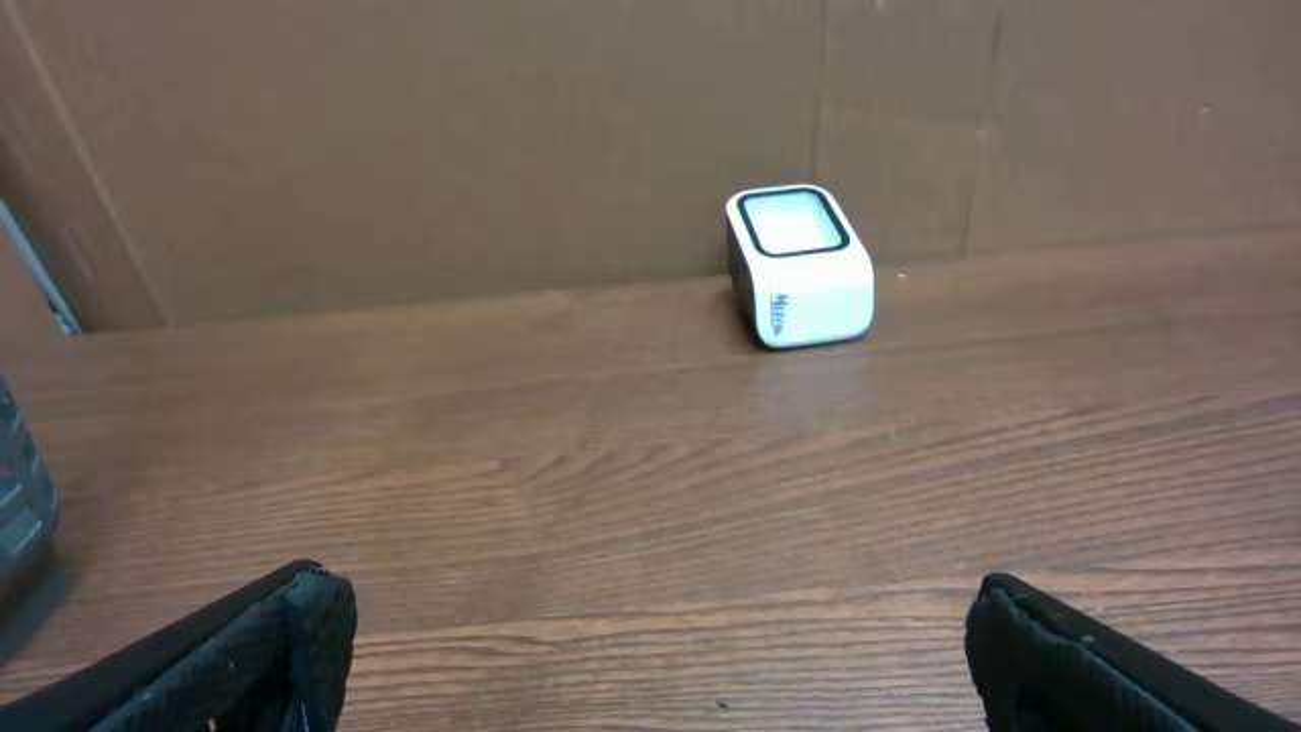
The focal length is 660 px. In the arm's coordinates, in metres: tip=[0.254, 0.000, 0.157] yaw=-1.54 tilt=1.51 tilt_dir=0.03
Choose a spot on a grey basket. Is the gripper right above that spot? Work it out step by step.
Grey basket: pixel (29, 499)
Where the gripper would land: below the image
Error right in the image ≈ -0.297 m
Error up in the image ≈ 0.166 m
Image right, in the arm's axes = (cos(yaw), sin(yaw)) = (cos(-1.54), sin(-1.54)) = (0.031, -1.000)
Image up, in the arm's axes = (-sin(yaw), cos(yaw)) = (1.000, 0.031)
Move = error right * image right + error up * image up = -0.297 * (0.031, -1.000) + 0.166 * (1.000, 0.031) = (0.157, 0.302) m
Target = tip + move = (0.254, 0.000) + (0.157, 0.302) = (0.411, 0.302) m
Length of the move = sqrt(0.157^2 + 0.302^2) = 0.340 m
Lined up (within 0.02 m)? 0.340 >= 0.02, so no
